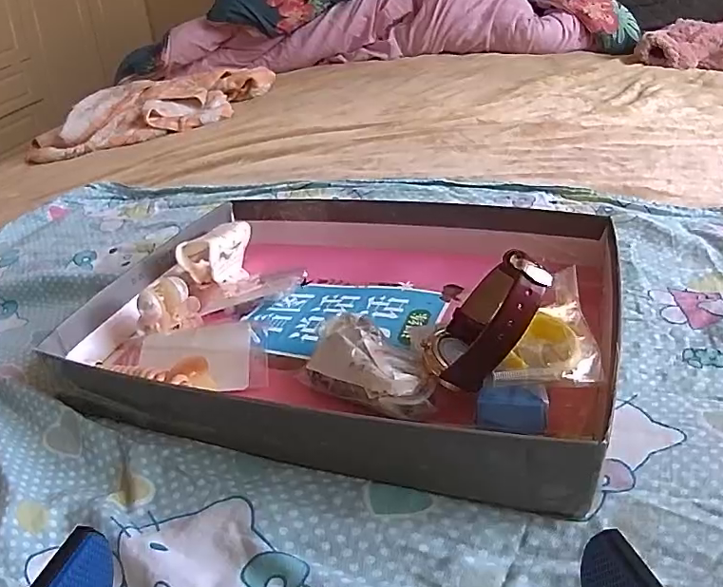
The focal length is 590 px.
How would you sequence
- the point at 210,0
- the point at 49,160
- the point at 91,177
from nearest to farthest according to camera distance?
the point at 91,177 < the point at 49,160 < the point at 210,0

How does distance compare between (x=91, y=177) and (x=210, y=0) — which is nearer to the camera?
(x=91, y=177)

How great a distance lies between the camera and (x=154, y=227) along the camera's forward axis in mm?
547

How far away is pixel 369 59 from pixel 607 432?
1.493 meters

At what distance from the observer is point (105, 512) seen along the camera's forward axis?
0.237 m

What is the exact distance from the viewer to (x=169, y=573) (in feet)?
0.685

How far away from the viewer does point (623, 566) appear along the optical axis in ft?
0.291

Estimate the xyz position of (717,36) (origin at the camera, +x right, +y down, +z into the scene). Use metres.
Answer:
(0.918, -0.704, 1.211)

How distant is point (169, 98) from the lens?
111.5 cm

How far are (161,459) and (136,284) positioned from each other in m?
0.156

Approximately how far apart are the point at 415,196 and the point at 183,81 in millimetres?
896

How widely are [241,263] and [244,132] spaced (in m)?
0.506

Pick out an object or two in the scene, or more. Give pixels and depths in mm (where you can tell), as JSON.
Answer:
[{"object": "shallow grey cardboard tray", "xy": [428, 457], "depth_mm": 221}, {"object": "maroon-strapped wristwatch", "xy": [489, 324]}]

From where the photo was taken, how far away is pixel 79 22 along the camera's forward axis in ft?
7.664

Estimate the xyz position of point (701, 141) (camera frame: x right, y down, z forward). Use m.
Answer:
(0.449, -0.217, 0.666)

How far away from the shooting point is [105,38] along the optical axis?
98.69 inches

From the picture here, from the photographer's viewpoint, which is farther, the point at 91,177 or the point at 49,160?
the point at 49,160

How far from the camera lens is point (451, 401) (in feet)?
0.911
